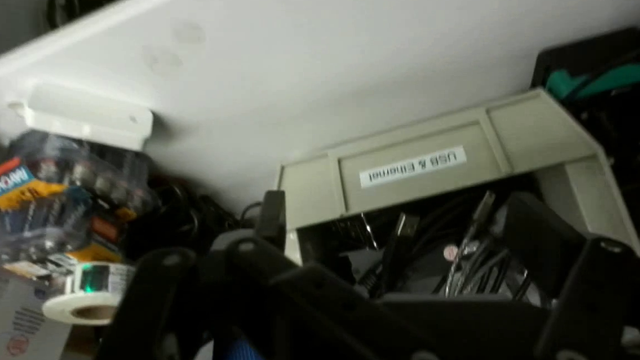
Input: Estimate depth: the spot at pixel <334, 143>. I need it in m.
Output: 0.358 m
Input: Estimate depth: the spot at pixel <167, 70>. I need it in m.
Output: 0.275 m
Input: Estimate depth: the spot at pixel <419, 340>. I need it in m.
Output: 0.071 m
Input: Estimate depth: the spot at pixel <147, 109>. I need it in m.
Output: 0.298 m
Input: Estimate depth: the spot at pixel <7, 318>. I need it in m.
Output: 0.318 m
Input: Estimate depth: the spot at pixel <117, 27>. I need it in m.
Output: 0.245 m
